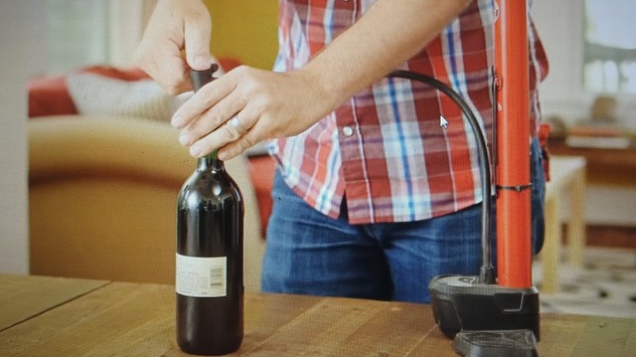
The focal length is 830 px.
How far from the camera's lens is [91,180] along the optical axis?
6.02 feet

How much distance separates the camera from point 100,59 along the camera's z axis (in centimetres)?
180

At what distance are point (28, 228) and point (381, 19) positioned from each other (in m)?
1.07

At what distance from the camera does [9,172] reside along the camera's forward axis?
5.53 feet

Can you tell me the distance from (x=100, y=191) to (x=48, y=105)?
1.16ft

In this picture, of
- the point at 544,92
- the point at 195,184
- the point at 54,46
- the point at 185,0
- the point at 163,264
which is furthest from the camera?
the point at 544,92

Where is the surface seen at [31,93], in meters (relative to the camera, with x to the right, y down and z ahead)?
(-0.69, -0.21, 1.98)

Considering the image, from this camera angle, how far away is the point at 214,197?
0.77 m

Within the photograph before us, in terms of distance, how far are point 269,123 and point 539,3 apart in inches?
67.2

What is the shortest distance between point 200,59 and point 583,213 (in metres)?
3.39

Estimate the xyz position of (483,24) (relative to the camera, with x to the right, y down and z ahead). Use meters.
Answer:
(0.20, -0.19, 1.02)

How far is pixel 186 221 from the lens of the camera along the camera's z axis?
77 cm

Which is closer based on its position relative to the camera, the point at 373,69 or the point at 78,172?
the point at 373,69

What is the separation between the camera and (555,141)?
4.42 meters

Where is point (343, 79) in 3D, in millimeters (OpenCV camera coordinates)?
(26, -101, 855)

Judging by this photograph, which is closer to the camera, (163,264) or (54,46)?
(163,264)

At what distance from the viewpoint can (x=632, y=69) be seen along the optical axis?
249 centimetres

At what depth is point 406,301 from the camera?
1057 mm

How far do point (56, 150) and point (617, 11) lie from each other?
1.23 metres

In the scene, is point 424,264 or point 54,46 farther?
point 54,46

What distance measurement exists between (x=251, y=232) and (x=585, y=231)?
287 centimetres

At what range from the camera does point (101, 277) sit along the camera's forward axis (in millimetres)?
1578

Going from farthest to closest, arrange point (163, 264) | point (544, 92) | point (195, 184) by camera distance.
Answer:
point (544, 92) → point (163, 264) → point (195, 184)
